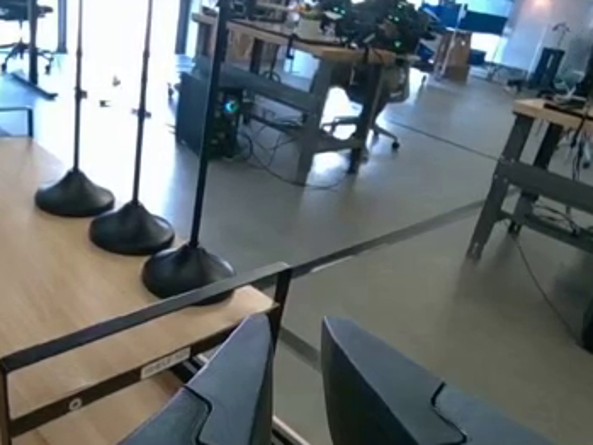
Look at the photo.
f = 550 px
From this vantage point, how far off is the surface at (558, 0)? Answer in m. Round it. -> Approximately 4.15 metres.
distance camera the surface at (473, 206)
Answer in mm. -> The surface at (473, 206) sits about 3748 millimetres away.
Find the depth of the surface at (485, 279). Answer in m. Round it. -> It's about 2.77 metres away.
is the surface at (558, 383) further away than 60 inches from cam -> Yes
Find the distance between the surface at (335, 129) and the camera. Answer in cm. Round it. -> About 382 centimetres.
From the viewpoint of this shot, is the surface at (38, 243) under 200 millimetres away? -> No
